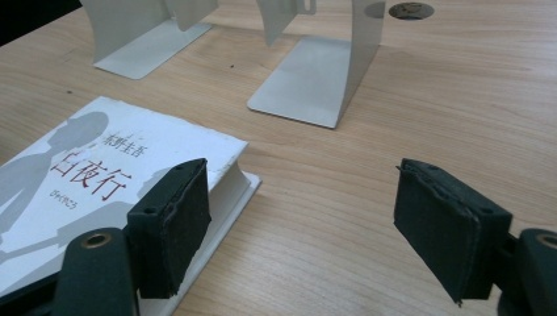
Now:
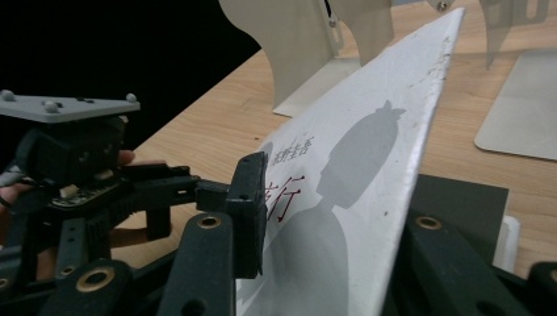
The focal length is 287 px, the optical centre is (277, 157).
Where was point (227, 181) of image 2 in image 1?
[24, 134]
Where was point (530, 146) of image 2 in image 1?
[278, 108]
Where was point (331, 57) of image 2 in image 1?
[167, 17]
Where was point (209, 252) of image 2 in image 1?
on the gripper
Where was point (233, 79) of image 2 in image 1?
[60, 25]
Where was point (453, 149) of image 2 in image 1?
[233, 108]
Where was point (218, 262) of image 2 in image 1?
on the gripper
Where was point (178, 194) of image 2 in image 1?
out of view
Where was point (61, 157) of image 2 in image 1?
out of view
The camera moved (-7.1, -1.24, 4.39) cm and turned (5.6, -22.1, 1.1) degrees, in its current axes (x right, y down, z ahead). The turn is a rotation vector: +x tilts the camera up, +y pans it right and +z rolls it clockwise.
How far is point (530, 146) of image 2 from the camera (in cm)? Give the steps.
Same point in image 1: (278, 108)
Lens distortion: small
Without the rotation = (278, 108) rotated by (-5.6, 22.1, -1.1) degrees = (393, 133)
Parallax in x = 393 - 530 = -137 px
Pixels from centre = 393 - 277 = 116 px
Depth = (focal length * move right - pixels from centre * move ahead) / parallax = (287 * (-7.1) - 116 * 4.39) / (-137) = (-2037.7 - 509.24) / (-137) = -2546.94 / (-137) = 18.6 cm
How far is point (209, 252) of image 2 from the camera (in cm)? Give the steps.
Same point in image 1: it moves with the camera, so can't triangulate
Estimated depth: about 6.1 cm
